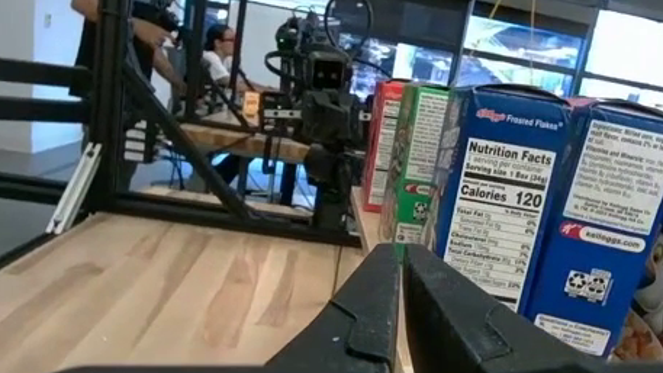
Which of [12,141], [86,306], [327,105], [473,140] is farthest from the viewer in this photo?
[12,141]

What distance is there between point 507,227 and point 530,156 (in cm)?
3.2

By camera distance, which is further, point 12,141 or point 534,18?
point 534,18

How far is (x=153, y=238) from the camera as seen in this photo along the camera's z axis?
67.3 centimetres

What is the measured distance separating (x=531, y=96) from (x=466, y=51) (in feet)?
14.95

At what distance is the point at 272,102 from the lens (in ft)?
2.06

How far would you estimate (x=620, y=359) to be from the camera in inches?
8.71

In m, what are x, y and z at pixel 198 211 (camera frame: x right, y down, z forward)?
(-0.220, 0.041, 0.805)

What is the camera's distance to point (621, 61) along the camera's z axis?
434.1cm

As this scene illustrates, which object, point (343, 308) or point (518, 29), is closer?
point (343, 308)

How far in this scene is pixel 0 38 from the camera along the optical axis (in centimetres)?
348.5

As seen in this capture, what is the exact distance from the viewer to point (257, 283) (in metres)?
0.57

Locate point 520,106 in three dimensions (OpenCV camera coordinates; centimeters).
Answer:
(7.8, -3.3, 19.1)

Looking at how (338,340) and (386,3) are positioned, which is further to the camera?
(386,3)

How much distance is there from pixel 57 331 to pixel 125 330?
0.177ft

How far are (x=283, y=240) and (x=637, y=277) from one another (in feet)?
1.88

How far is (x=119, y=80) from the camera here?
30.98 inches

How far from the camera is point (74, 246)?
2.023 feet

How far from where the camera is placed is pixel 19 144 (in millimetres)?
3779

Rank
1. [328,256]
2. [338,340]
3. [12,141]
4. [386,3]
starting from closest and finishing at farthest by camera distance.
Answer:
[338,340], [328,256], [12,141], [386,3]

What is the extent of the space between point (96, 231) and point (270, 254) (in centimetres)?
24.4

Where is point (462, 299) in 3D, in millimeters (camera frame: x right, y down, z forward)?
(21, 18, 75)

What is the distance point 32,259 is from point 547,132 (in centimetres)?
58.2
